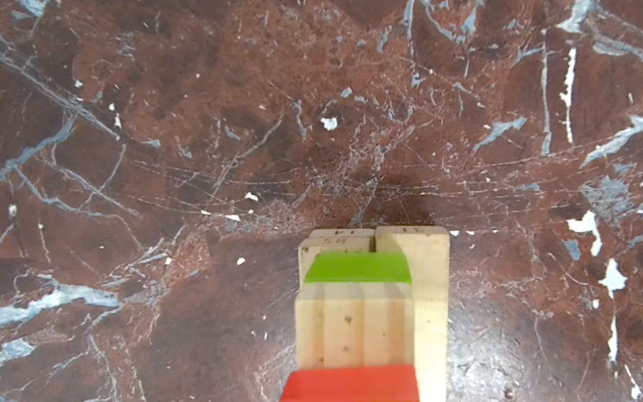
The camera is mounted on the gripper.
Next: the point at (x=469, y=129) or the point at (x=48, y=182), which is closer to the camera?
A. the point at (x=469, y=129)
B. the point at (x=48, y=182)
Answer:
A
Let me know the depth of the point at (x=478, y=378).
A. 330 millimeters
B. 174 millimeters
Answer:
B
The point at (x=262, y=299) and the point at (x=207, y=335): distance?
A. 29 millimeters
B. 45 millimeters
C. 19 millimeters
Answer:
A
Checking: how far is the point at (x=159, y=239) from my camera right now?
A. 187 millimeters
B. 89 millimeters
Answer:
A
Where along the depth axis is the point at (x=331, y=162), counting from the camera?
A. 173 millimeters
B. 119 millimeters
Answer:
A
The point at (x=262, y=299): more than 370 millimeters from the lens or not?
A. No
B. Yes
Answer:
A
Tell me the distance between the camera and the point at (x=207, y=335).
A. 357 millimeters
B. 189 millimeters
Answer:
B
